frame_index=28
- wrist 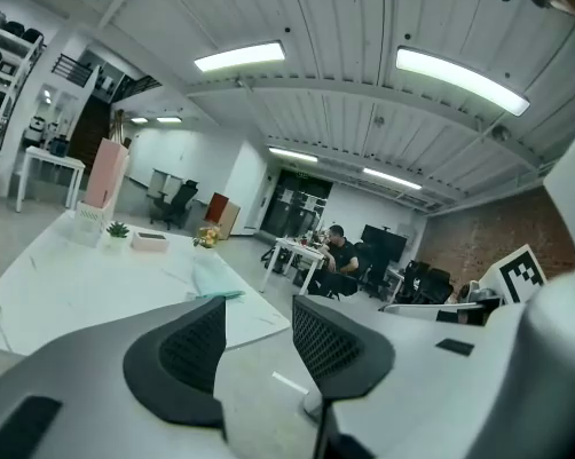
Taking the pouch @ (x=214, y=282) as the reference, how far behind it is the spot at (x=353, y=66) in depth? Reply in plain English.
0.94 m.

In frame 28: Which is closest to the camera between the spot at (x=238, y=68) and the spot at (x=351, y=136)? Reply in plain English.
The nearer one is the spot at (x=238, y=68).

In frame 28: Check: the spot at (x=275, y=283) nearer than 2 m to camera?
No

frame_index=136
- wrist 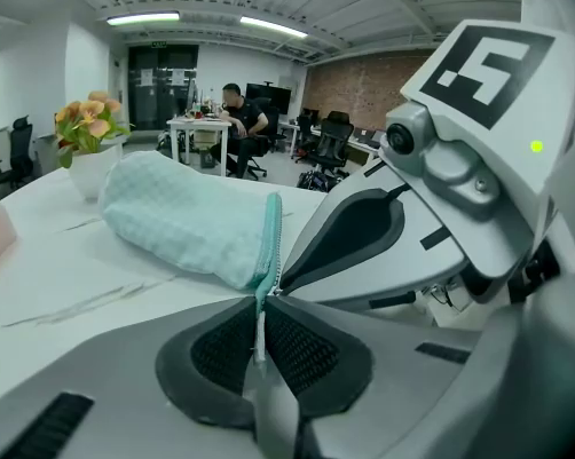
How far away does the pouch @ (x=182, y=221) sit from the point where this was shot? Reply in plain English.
Around 0.13 m.

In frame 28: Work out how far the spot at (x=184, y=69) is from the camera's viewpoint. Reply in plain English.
1.91 m from the camera.

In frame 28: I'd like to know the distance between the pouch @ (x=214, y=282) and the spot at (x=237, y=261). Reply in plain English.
Estimated: 2.55 m.

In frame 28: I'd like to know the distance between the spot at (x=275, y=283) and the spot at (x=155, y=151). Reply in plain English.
approx 4.90 m

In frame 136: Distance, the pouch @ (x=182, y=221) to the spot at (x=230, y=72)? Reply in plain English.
Estimated: 4.90 m.

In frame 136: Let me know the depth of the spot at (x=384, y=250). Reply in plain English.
Estimated at 0.08 m.

